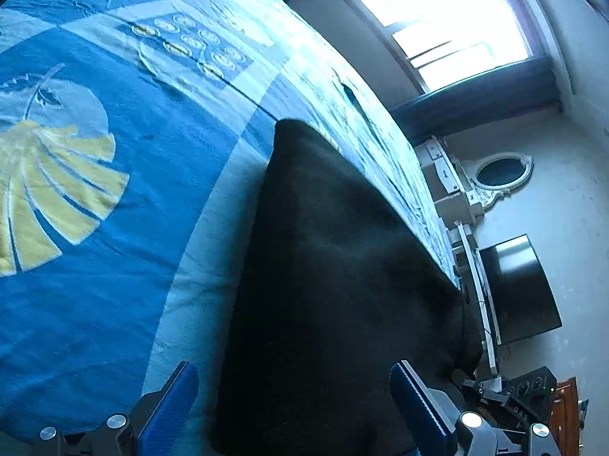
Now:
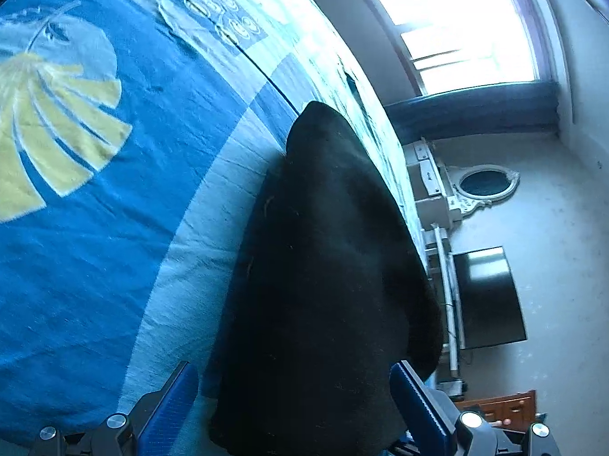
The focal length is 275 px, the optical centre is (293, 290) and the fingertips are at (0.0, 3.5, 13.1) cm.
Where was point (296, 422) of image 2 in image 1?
[299, 429]
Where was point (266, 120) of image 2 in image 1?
[259, 146]
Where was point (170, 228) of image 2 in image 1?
[174, 262]
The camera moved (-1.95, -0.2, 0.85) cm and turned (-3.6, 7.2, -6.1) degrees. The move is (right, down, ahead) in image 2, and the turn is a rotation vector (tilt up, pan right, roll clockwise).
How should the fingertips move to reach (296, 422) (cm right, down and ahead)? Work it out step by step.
In image 1: (299, 429)
Lens distortion: significant, but it mostly cancels in the depth
With the camera's turn undone = (299, 429) rotated by (3.6, -7.2, 6.1) degrees = (251, 407)
Parallax in x = 251 - 296 = -45 px
Pixels from centre = 251 - 293 = -42 px
Depth = (focal length * move right - pixels from centre * move ahead) / parallax = (275 * (-1.95) - (-42) * 0.85) / (-45) = (-536.25 - (-35.7)) / (-45) = -500.55 / (-45) = 11.1 cm
Right of the camera ~ 0.1 cm
Down from the camera ~ 5.8 cm
Offset = (right, down, depth) - fingertips = (0.1, 5.8, 11.1) - (0.0, 3.5, 13.1) = (0.1, 2.3, -2.0) cm
Would closing now pinch that exact spot? maybe
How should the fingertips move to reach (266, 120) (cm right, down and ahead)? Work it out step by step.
In image 1: (259, 146)
Lens distortion: too large to triangulate
Depth ~ 19.8 cm
Right of the camera ~ -2.2 cm
Down from the camera ~ -14.3 cm
Offset = (right, down, depth) - fingertips = (-2.2, -14.3, 19.8) - (0.0, 3.5, 13.1) = (-2.2, -17.8, 6.7) cm
Would closing now pinch that exact spot? no
